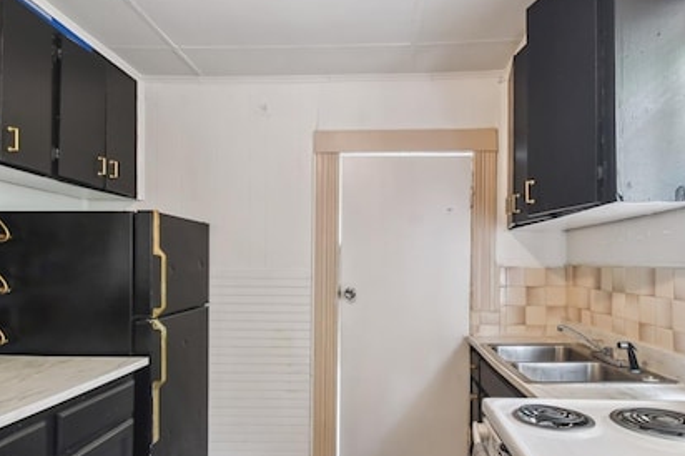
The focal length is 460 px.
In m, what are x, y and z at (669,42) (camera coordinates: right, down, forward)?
(0.96, -0.54, 1.32)

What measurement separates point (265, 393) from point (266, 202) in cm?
112

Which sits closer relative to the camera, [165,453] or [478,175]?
[165,453]

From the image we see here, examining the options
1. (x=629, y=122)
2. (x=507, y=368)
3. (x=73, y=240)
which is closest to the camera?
(x=629, y=122)

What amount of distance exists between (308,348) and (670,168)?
6.57 feet

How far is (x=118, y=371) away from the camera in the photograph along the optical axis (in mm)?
1850

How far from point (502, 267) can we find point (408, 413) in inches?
39.8

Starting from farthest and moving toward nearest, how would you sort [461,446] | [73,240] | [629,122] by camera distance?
1. [461,446]
2. [73,240]
3. [629,122]

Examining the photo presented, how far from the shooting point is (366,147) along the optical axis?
8.91 feet

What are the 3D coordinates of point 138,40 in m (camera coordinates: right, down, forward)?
(-1.02, -0.94, 2.47)

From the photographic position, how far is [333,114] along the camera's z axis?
2.80 m

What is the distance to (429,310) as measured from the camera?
2.64 m

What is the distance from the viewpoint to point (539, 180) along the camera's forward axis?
1.83 m

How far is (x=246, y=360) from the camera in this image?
271cm

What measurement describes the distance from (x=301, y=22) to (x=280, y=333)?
5.44ft

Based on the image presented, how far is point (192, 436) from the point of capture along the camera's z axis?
97.0 inches

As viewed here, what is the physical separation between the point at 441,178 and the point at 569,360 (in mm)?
1191

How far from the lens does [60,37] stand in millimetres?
2066

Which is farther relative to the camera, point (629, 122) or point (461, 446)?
point (461, 446)

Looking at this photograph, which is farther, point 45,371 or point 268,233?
point 268,233

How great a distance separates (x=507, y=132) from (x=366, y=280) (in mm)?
1166

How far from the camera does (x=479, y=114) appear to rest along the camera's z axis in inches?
106

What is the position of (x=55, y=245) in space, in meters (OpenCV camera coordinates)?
(-1.23, 0.08, 2.07)
